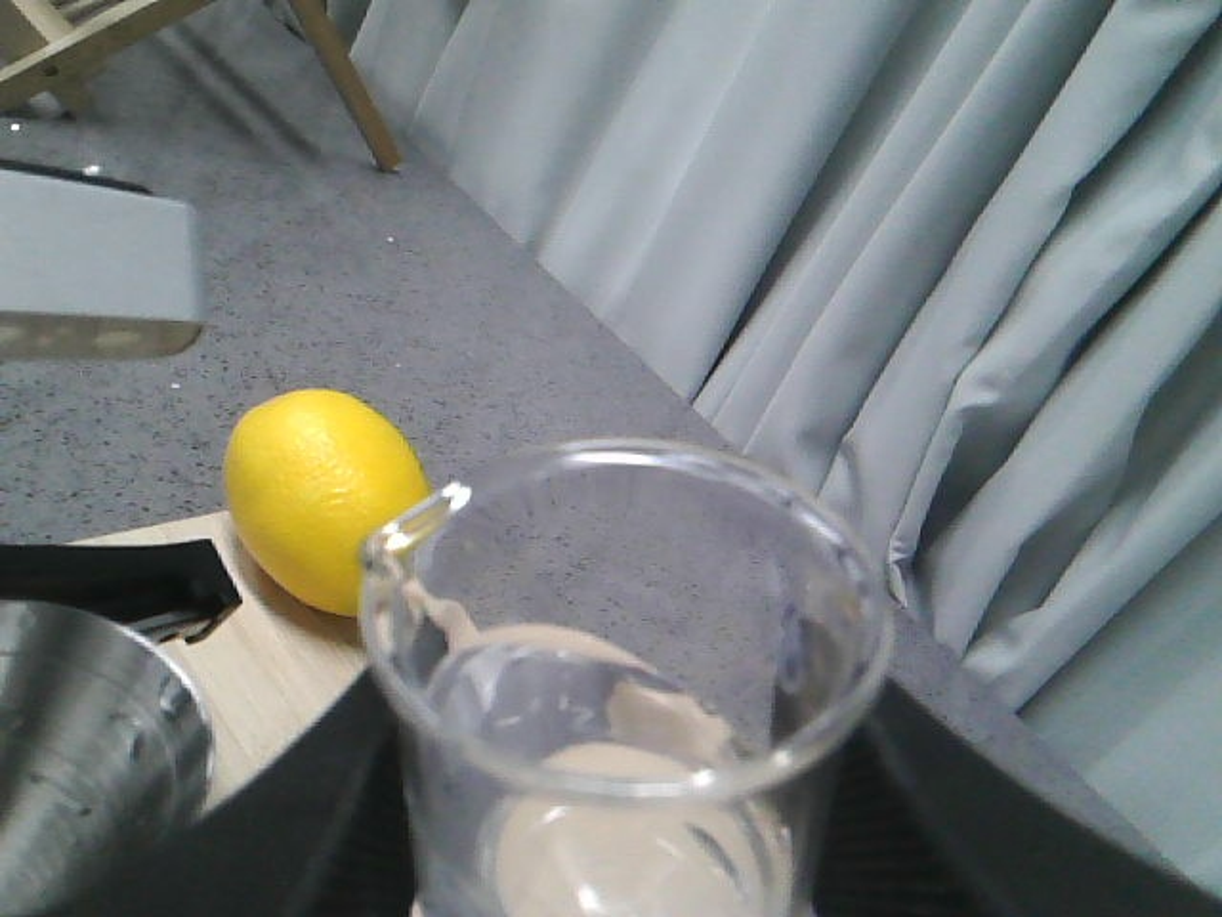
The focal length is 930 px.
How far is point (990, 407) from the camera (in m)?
0.53
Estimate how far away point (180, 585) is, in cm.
20.9
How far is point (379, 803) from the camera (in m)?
0.08
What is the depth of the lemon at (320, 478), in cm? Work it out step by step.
Actual size ≈ 6.7 cm
Edges: (264, 571), (367, 403)
Size in pixels = sqrt((367 - 264)^2 + (571 - 403)^2) = 197 px
Distance from the camera = focal length * actual size / size in pixels = 930 * 6.7 / 197 = 31.6 cm
